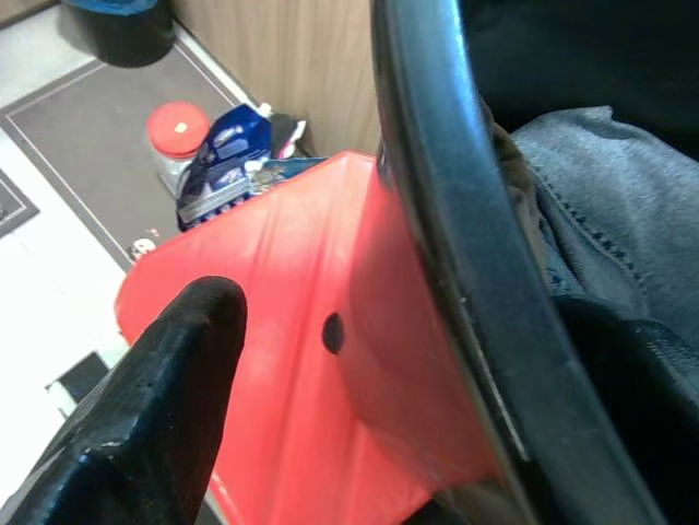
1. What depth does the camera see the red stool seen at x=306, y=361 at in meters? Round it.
0.32 m
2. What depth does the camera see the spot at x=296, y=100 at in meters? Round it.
0.85 m
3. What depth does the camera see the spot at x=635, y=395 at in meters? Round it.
0.07 m
